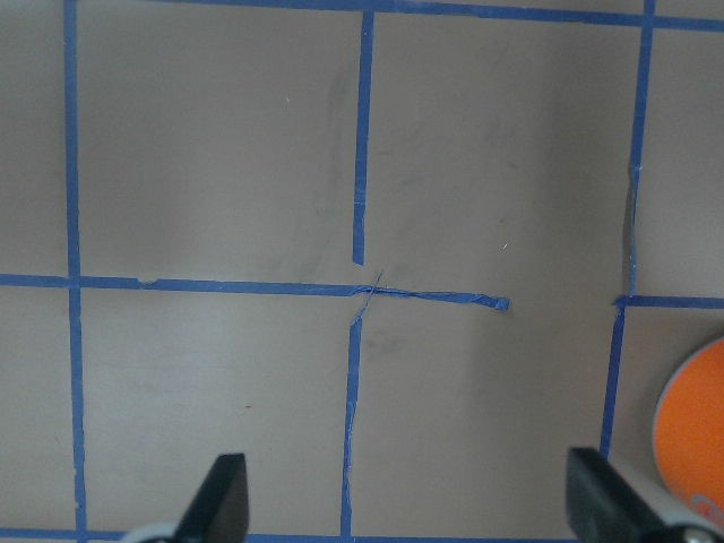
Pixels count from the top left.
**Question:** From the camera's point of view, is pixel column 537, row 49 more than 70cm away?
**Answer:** no

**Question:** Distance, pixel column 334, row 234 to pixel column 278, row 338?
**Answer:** ~10.5cm

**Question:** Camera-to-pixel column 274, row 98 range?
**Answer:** ~43.7cm

